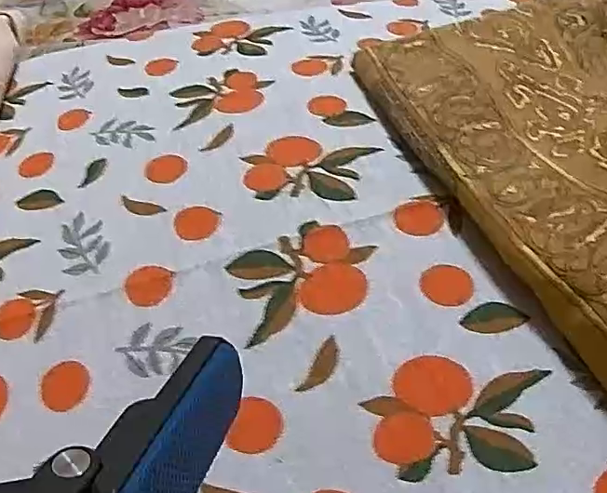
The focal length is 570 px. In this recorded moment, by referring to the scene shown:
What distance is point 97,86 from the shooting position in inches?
12.88

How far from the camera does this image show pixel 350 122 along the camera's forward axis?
0.971ft

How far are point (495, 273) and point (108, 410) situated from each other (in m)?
0.158

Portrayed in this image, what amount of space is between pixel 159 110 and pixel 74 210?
0.271ft

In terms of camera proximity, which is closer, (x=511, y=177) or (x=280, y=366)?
(x=280, y=366)

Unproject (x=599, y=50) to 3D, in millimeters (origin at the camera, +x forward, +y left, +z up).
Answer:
(305, -178, 121)

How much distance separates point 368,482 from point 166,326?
93mm

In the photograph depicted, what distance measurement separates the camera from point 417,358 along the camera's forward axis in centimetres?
19.9

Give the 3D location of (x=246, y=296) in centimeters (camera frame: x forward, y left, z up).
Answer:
(22.2, 2.2, -1.9)

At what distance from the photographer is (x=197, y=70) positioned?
33.6 centimetres

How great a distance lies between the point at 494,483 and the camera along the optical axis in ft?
0.543

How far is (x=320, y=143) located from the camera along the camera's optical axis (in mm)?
284

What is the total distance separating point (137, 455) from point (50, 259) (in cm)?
17.7

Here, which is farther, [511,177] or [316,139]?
[316,139]

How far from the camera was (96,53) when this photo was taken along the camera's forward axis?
355mm

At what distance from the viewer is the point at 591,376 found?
18.7 centimetres

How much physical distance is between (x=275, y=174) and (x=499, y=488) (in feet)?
0.555

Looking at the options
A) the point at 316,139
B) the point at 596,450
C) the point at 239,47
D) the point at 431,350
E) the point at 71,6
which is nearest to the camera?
the point at 596,450

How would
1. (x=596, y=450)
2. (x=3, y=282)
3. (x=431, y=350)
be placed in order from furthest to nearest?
1. (x=3, y=282)
2. (x=431, y=350)
3. (x=596, y=450)

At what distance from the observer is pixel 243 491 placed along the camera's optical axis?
0.169m

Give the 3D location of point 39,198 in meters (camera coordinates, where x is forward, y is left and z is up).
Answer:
(0.263, 0.132, 0.020)

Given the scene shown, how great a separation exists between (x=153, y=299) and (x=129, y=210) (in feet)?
0.176

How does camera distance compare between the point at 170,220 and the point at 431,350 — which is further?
the point at 170,220
